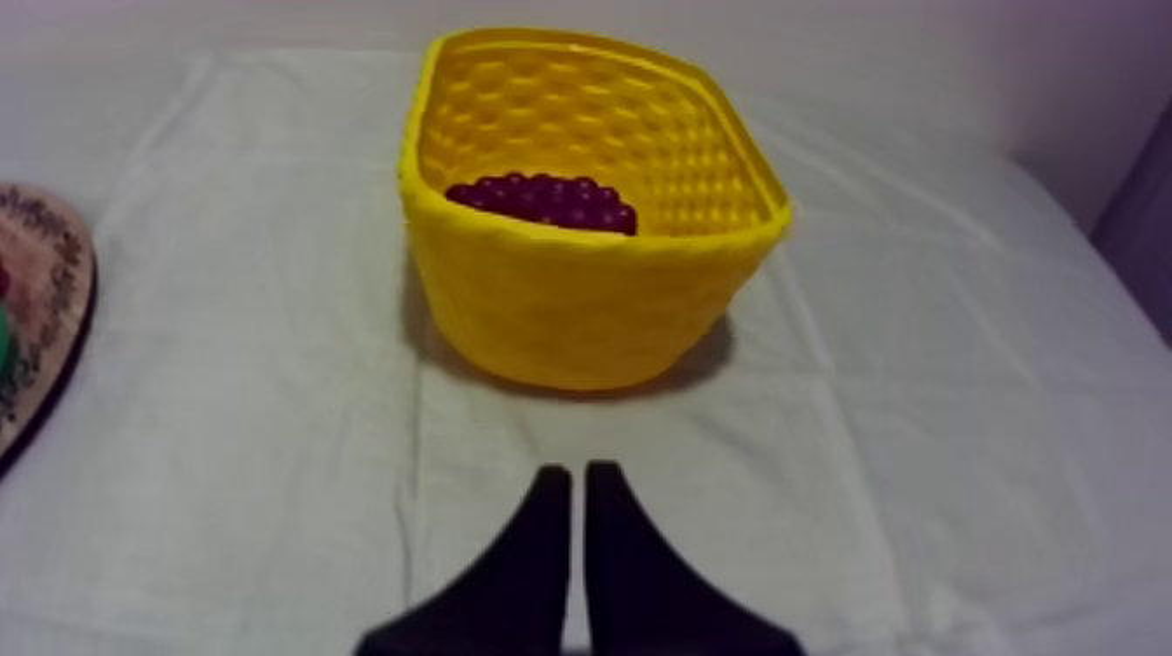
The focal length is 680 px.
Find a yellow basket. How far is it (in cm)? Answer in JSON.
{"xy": [571, 307], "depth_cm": 28.3}
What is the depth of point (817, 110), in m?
0.65
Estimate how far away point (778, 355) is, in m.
0.39
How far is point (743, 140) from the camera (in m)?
0.35
